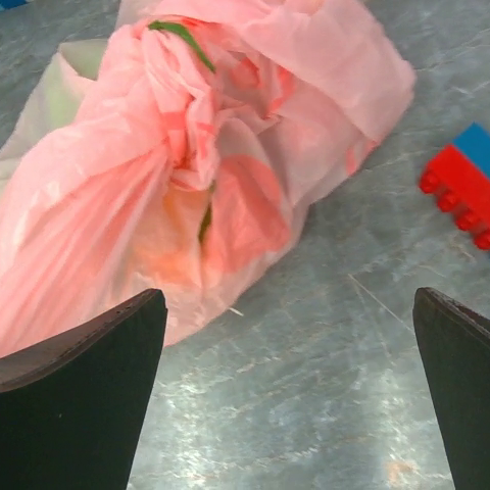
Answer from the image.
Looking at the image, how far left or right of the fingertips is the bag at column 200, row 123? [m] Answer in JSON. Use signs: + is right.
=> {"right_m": -0.037}
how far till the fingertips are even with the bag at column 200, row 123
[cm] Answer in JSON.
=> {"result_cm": 7.4}
